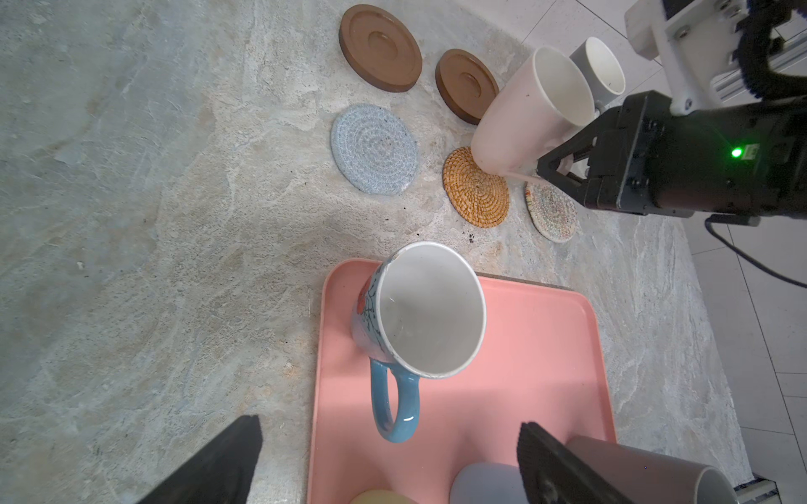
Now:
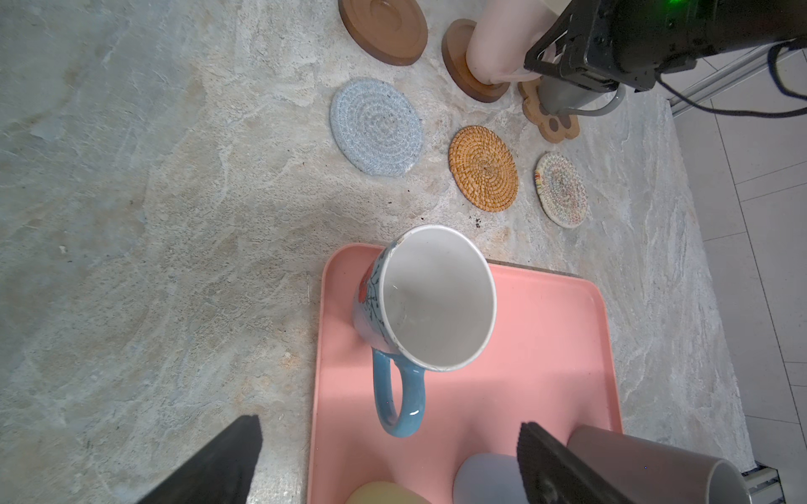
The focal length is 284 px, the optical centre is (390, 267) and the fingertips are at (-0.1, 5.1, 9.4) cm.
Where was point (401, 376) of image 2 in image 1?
[397, 385]
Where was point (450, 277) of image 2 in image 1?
[443, 290]
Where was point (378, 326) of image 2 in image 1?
[375, 335]
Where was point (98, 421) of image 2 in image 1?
[108, 429]
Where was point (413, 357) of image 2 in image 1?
[407, 364]
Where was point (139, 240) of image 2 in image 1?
[151, 256]
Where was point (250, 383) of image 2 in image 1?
[253, 393]
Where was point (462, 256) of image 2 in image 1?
[454, 270]
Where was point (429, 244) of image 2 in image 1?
[423, 259]
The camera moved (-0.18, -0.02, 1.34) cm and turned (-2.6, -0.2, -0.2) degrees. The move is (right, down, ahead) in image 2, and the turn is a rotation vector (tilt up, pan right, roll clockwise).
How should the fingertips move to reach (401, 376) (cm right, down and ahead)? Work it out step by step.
Same point in image 1: (397, 385)
Lens distortion: small
With the camera's turn undone = (397, 385) rotated by (2.6, 0.2, 0.2) degrees = (397, 370)
Disparity in y = 370 - 376 = -6 px, too small to triangulate
Depth by eye ≈ 17.3 cm
Right of the camera ≈ 0.7 cm
Down from the camera ≈ 6.2 cm
Offset = (right, down, depth) - fingertips = (0.7, 6.2, 17.3) - (-0.1, 5.1, 9.4) = (0.8, 1.1, 7.9) cm
Is that point where the fingertips would close? no
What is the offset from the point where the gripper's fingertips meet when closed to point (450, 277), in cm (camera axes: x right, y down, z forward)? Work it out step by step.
Same point in image 1: (443, 290)
Lens distortion: small
With the camera's turn undone = (443, 290) rotated by (2.6, 0.2, 0.2) degrees = (444, 277)
Disparity in x = 444 - 450 = -6 px, too small to triangulate
Depth by eye ≈ 20.7 cm
Right of the camera = (x - centre x) · depth / focal length = (450 - 390) · 20.7 / 284 = 4.4 cm
Down from the camera = (y - centre y) · depth / focal length = (277 - 267) · 20.7 / 284 = 0.7 cm
Offset = (right, down, depth) - fingertips = (4.4, 0.7, 20.7) - (-0.1, 5.1, 9.4) = (4.5, -4.4, 11.3) cm
Is that point where the fingertips would close? no
